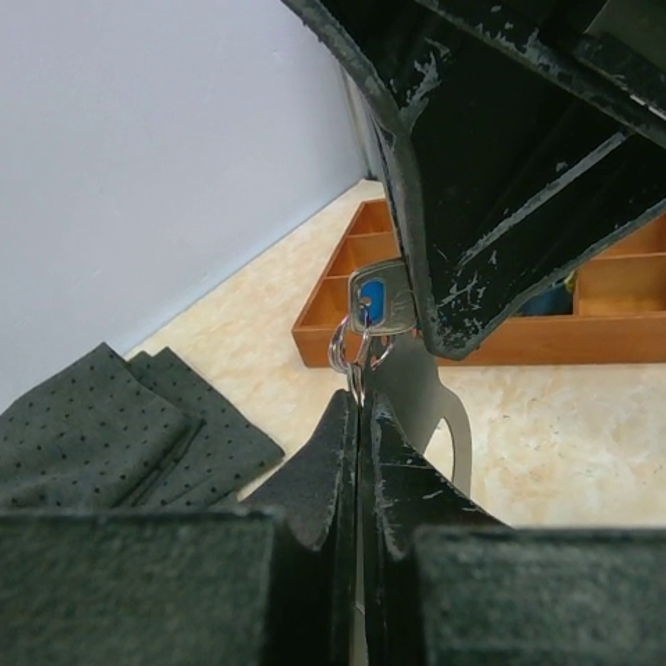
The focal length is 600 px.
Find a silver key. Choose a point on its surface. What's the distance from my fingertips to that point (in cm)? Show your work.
Where the fingertips would meet: at (362, 411), depth ~ 14.9 cm
Silver key: at (379, 283), depth ~ 15.3 cm
Forward = object depth - fingertip depth = 15.3 - 14.9 = 0.4 cm
Right of the fingertips ~ 0.4 cm
Down from the fingertips ~ -3.2 cm
Distance = sqrt(forward**2 + right**2 + down**2) = sqrt(0.4**2 + 0.4**2 + (-3.2)**2) = 3.2 cm
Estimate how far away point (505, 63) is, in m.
0.109
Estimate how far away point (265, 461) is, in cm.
49.4
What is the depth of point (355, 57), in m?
0.090
